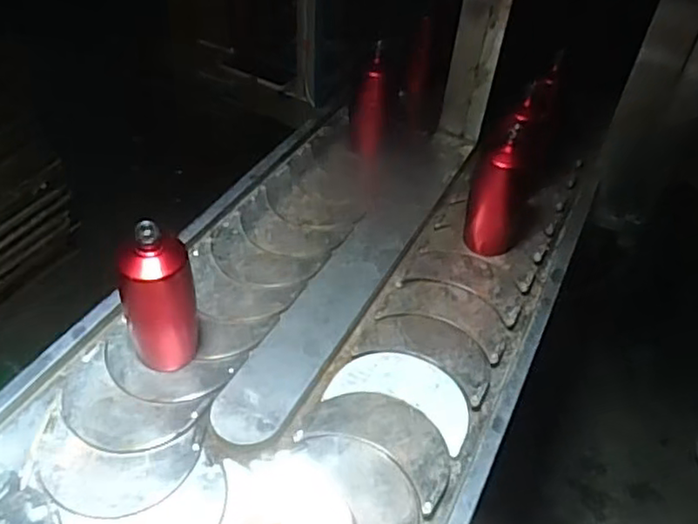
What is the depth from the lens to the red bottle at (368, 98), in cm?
116.6
